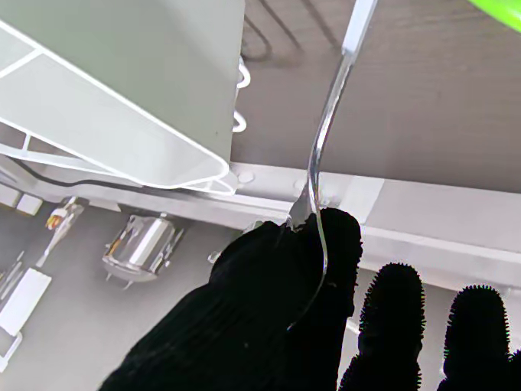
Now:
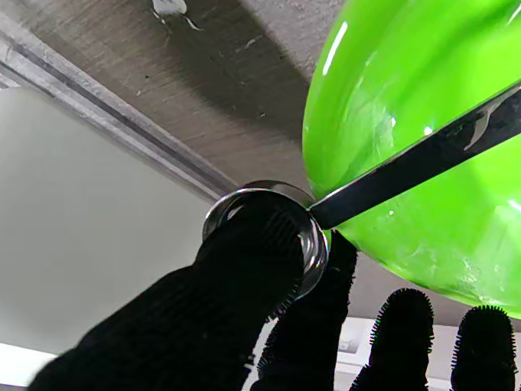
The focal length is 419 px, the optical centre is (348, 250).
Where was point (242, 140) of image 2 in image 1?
out of view
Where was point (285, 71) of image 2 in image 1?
out of view
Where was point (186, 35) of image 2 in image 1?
out of view
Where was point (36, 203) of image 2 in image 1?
out of view
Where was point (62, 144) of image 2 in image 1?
out of view
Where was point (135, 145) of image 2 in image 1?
out of view
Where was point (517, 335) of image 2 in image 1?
[511, 196]
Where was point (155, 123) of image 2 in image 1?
out of view
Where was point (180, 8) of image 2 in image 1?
out of view
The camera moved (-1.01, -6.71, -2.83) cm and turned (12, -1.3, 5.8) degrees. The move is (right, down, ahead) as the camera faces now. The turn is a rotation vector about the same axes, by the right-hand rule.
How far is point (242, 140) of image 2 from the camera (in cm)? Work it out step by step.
In image 1: out of view, so can't triangulate
Depth ≈ 19.2 cm
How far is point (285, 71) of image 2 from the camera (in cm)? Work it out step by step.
In image 1: out of view, so can't triangulate
Depth ≈ 14.4 cm
